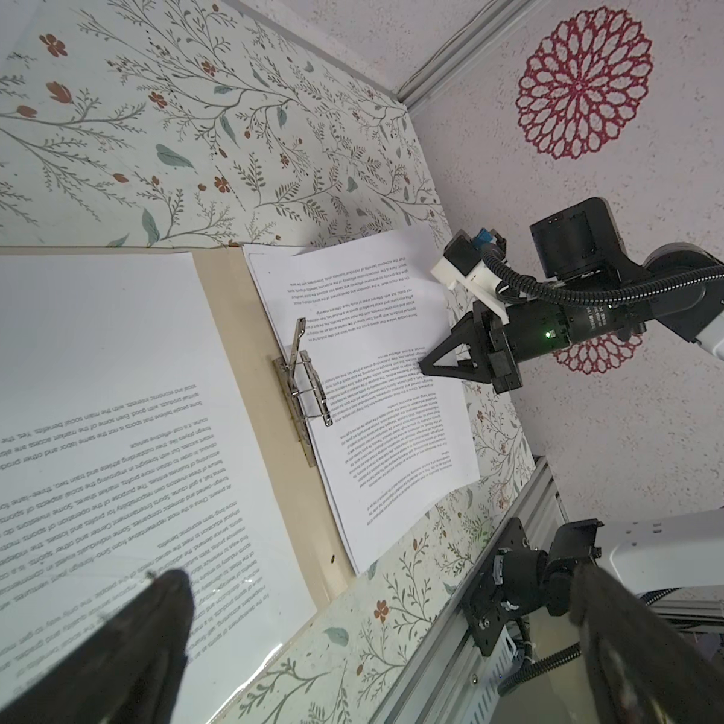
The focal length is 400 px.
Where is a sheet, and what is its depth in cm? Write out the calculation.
Pixel: (397, 454)
Edge pixels: (338, 246), (428, 509)
Size in pixels = sqrt((428 - 338)^2 + (509 - 246)^2) = 278 px
True size: about 31.7 cm
Distance from the camera = focal length * true size / size in pixels = 400 * 31.7 / 278 = 45.6 cm
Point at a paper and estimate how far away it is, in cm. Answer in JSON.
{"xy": [55, 469], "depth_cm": 23.8}
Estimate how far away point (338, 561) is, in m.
0.367
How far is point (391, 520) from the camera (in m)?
0.431
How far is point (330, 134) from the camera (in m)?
0.564
